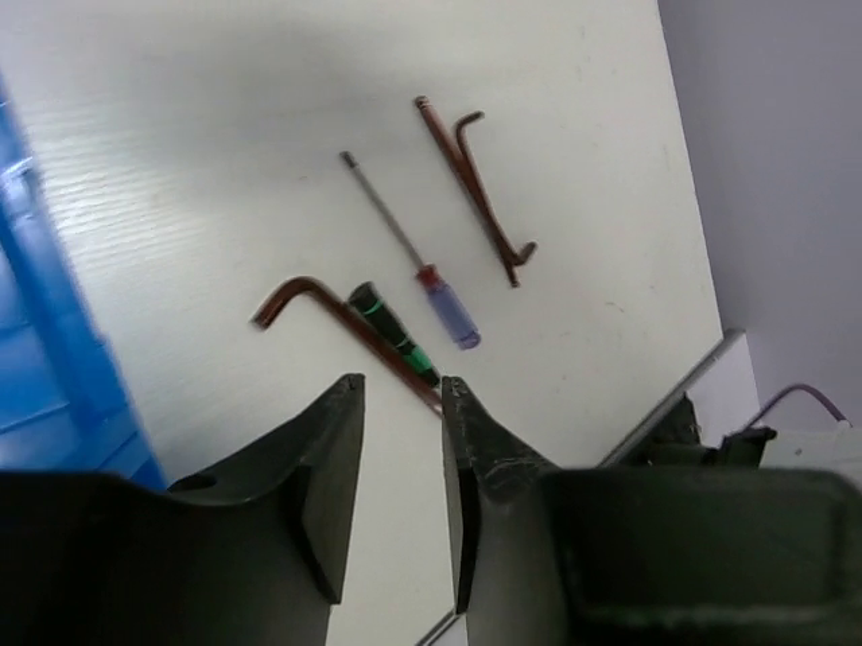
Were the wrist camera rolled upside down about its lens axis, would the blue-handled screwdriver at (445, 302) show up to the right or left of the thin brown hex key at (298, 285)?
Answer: left
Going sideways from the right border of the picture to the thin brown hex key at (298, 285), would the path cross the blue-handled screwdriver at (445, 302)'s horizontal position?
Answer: yes
